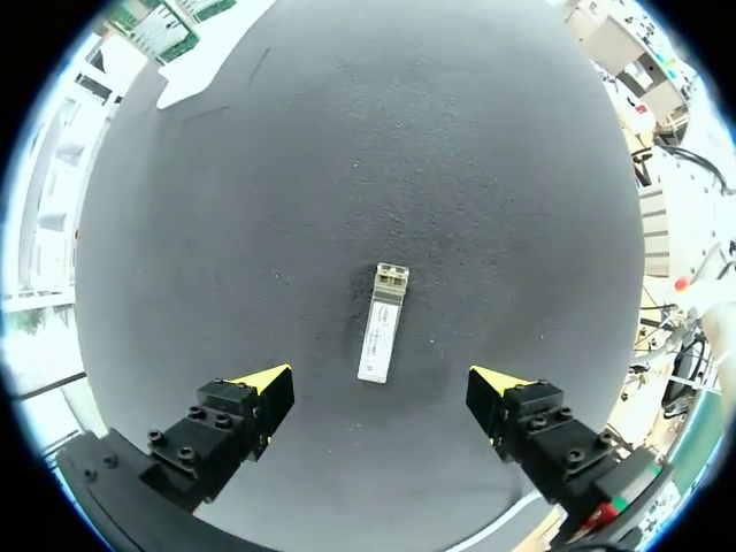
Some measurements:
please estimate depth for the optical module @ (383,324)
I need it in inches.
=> 4 in
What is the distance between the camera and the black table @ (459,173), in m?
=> 0.11 m
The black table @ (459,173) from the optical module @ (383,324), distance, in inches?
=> 3 in
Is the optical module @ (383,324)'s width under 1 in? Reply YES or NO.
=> YES
